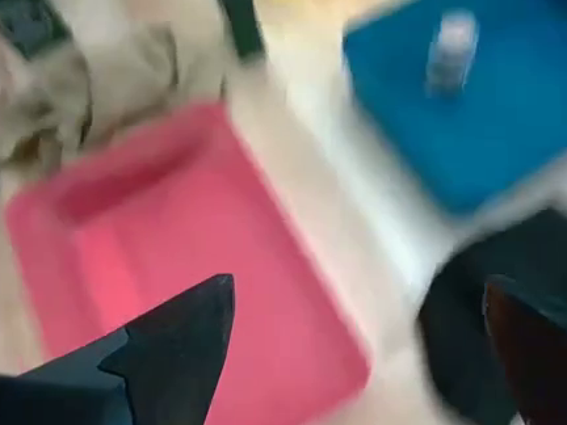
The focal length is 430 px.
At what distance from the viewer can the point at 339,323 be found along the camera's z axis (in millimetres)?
313

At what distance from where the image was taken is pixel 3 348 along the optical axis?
36.6 cm

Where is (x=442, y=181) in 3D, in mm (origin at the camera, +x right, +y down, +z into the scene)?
(121, -23, 312)

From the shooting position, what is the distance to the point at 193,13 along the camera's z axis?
18.96 inches

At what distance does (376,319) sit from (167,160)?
0.226 metres

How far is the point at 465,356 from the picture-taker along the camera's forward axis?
283 mm

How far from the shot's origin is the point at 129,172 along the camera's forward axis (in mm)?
378

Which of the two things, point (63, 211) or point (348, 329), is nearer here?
point (348, 329)

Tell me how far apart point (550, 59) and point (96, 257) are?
0.463m

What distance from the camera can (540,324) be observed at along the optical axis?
0.078 meters

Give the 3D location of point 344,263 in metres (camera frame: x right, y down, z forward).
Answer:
(0.051, 0.042, 0.349)

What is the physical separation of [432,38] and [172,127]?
0.265 meters

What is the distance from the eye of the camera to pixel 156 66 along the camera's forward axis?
0.386 metres

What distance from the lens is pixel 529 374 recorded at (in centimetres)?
8.2

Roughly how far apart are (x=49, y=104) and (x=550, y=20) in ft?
1.571

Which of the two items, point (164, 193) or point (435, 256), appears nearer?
point (435, 256)

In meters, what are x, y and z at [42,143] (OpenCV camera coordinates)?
(-0.204, -0.058, 0.378)

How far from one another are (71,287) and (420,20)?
0.384 meters

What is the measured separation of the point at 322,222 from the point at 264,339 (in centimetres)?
10.8

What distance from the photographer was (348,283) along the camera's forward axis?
0.342m

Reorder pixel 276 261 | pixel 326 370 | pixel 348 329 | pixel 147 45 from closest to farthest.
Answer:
1. pixel 348 329
2. pixel 326 370
3. pixel 276 261
4. pixel 147 45

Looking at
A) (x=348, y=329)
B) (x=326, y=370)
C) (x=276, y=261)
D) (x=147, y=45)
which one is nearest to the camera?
(x=348, y=329)
